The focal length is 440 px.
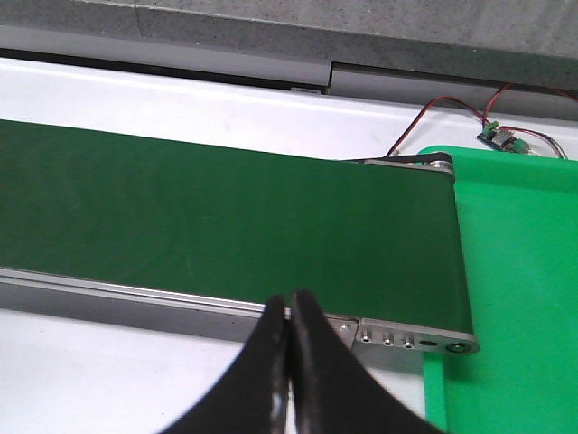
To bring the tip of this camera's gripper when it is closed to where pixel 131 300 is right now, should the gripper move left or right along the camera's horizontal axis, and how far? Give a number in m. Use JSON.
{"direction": "left", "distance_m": 0.111}

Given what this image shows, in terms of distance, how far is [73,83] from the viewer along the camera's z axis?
0.553m

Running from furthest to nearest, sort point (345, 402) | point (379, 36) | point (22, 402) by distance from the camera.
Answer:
point (379, 36)
point (22, 402)
point (345, 402)

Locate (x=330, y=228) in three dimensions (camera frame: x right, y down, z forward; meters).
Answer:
(0.035, 0.017, 0.348)

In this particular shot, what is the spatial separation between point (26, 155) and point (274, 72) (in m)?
0.300

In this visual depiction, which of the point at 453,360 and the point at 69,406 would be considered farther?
the point at 453,360

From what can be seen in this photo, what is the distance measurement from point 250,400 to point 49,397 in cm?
32.3

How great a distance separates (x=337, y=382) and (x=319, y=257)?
10.18 inches

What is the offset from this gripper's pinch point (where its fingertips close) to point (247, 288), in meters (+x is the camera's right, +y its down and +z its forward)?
(-0.030, 0.026, 0.195)

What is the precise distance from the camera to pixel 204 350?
35.3cm

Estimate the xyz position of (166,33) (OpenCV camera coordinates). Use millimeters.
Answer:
(-139, -200, 520)

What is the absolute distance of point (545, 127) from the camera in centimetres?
54.1

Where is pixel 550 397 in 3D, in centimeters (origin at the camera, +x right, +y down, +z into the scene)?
(19.7, 14.2, 33.4)

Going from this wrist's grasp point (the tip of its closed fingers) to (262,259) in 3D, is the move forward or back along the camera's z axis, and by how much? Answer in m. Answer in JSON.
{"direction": "forward", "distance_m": 0.211}

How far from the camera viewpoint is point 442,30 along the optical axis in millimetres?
497

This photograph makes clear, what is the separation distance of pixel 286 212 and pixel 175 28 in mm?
289

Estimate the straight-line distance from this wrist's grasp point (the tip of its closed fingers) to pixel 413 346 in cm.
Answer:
21.5

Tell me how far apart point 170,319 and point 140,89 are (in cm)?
32.7

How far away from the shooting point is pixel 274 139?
0.507 meters

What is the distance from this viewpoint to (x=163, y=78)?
0.569m

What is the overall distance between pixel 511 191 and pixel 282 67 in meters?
0.299

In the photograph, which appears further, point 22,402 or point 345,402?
point 22,402

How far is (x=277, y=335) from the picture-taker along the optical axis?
3.49 inches

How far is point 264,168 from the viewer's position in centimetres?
38.5

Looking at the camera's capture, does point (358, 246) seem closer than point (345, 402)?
No

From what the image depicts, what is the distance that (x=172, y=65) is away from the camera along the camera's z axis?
0.571 meters

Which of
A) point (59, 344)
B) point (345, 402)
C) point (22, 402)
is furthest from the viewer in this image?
point (59, 344)
